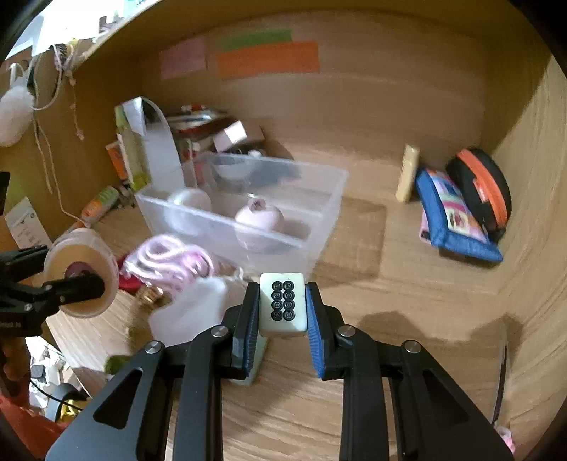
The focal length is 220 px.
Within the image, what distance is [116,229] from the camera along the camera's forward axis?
1.096ft

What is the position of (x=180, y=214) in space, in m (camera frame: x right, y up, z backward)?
(-0.114, 0.025, -0.232)

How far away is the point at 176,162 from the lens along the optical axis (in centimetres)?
36.3

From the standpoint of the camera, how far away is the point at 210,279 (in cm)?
16.5

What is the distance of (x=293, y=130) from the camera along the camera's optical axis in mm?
391

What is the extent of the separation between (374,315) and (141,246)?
0.283 meters

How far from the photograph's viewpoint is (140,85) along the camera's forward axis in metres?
0.398

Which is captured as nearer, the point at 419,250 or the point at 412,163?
the point at 419,250

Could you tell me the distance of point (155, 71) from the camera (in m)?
0.370

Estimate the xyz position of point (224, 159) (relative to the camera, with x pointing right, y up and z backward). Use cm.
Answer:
(-9.7, 13.3, -35.5)

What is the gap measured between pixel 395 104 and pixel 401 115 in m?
0.024

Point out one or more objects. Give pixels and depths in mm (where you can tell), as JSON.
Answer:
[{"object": "pink macaron-shaped case", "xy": [260, 221]}, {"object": "cream tube", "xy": [407, 173], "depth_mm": 309}, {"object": "white pouch", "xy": [187, 312], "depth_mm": 143}, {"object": "black-orange case", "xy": [482, 188]}, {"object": "mahjong tile", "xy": [282, 304], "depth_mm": 106}, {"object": "blue pouch", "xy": [453, 216], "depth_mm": 212}]

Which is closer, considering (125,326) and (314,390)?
(314,390)

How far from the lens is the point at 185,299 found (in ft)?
0.488

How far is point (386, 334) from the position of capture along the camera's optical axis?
0.176m

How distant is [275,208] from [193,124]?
0.746 ft

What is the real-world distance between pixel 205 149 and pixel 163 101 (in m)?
0.242

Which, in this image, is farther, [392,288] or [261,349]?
[392,288]
